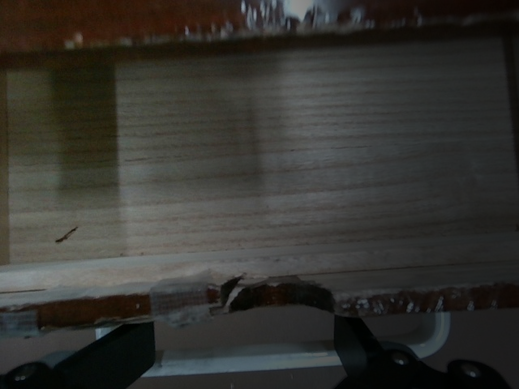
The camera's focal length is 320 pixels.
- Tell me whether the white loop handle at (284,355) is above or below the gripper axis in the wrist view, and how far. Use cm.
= 3.7 down
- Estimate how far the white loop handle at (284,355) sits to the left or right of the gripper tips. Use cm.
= 2.4 to the right
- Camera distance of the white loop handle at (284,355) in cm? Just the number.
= 19.2
